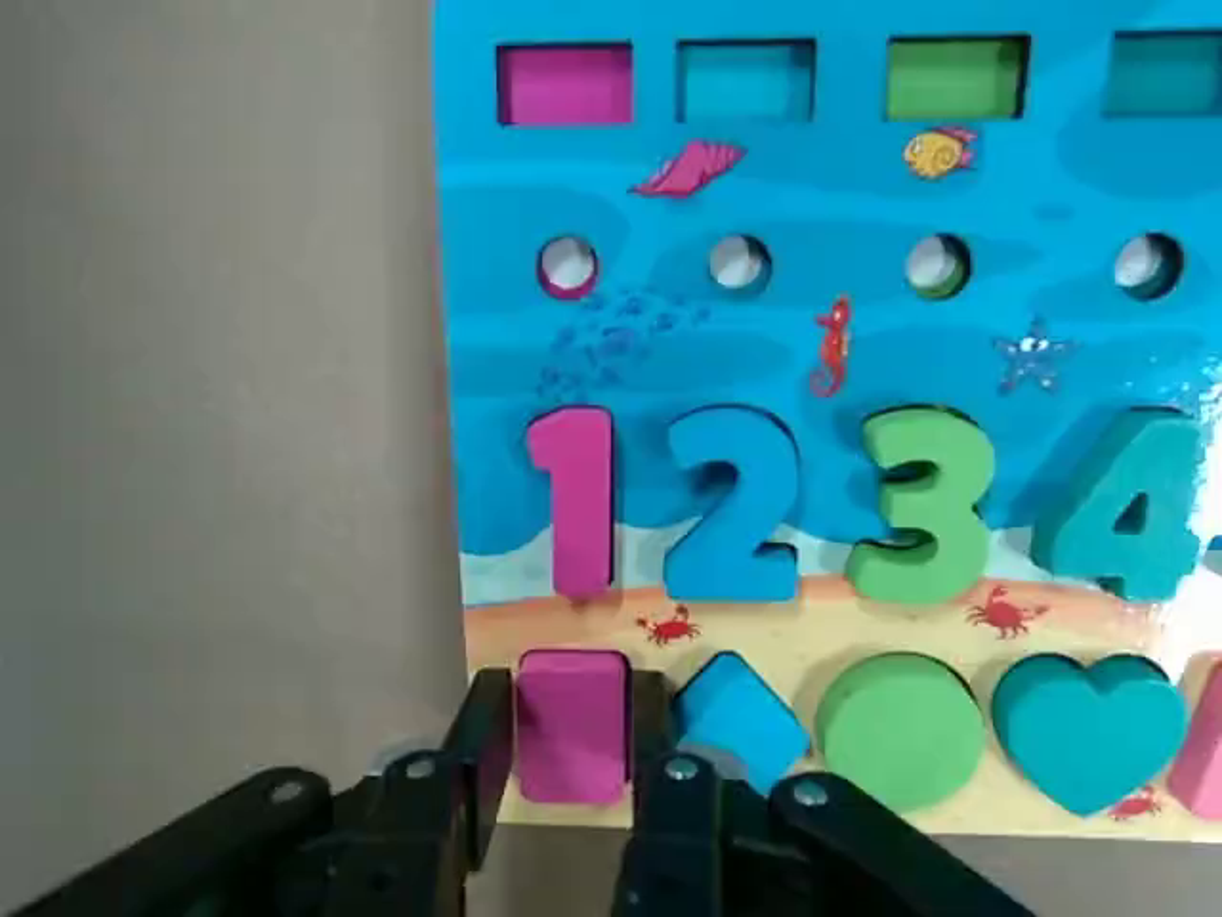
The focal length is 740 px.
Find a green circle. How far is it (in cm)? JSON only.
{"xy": [898, 721], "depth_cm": 15.4}
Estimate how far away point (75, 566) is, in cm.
16.9
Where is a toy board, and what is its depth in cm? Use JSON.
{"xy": [833, 329], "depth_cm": 14.2}
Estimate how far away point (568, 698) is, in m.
0.15
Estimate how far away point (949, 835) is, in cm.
17.2
